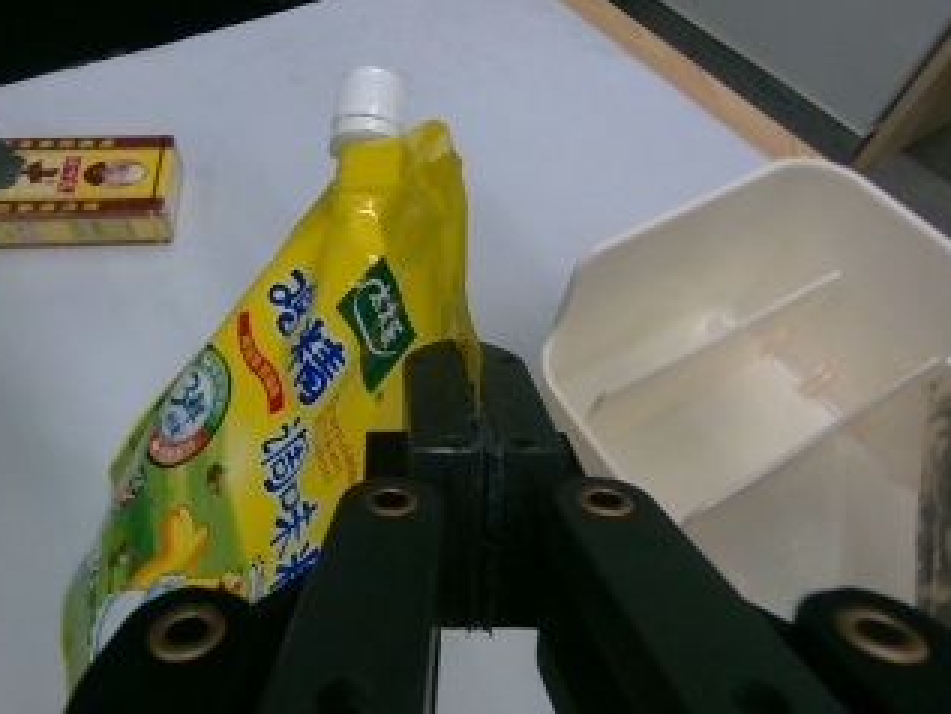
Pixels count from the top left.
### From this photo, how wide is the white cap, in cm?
1.8

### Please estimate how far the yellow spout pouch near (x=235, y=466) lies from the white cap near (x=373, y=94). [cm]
10.8

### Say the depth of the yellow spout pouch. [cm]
18.3

